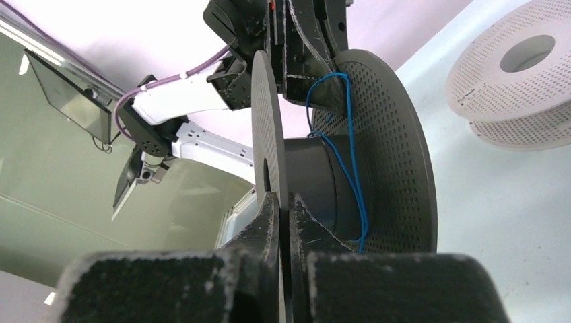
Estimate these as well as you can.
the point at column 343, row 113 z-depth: 21 cm.
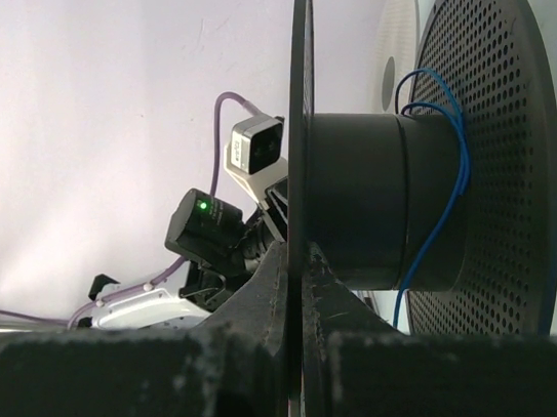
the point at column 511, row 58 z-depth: 14 cm.
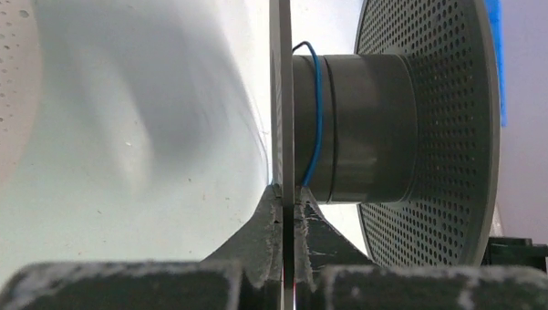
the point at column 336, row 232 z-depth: 10 cm.
